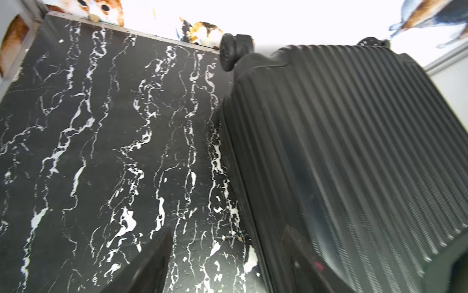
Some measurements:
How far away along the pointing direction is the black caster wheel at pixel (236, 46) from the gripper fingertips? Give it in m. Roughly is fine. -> 0.20 meters.
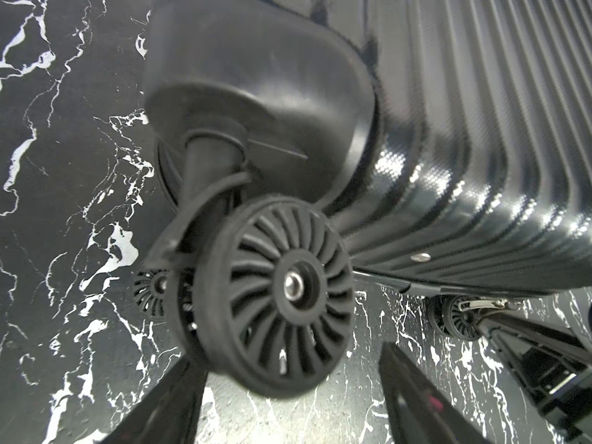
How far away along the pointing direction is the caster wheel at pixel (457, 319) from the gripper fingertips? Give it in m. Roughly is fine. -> 0.15 meters.
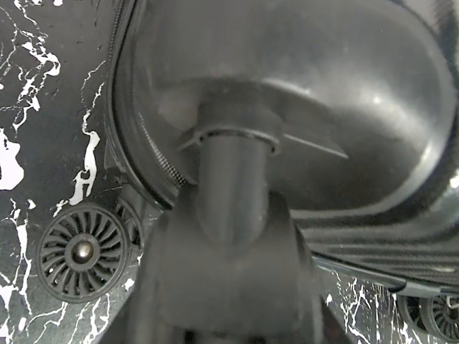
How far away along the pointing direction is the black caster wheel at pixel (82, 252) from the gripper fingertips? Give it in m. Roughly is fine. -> 0.10 meters.
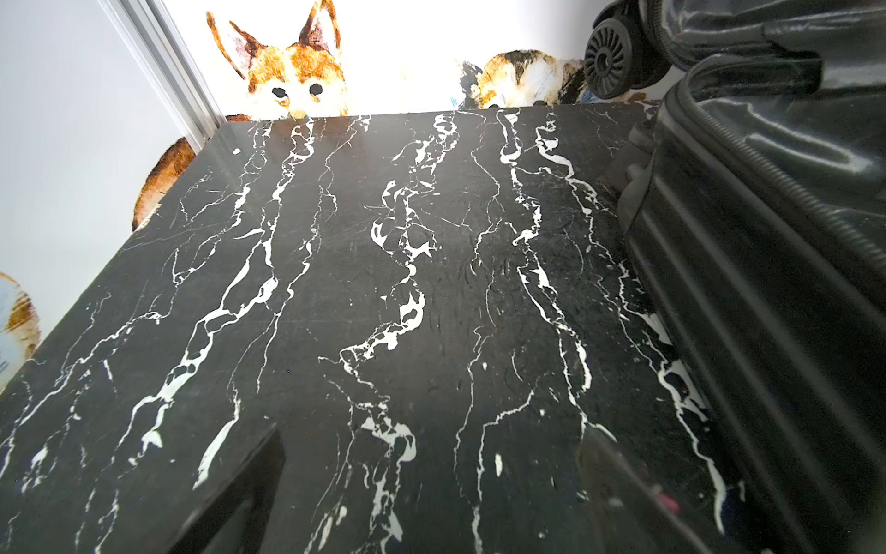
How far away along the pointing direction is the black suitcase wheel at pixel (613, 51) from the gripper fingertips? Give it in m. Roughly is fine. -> 0.22 meters.
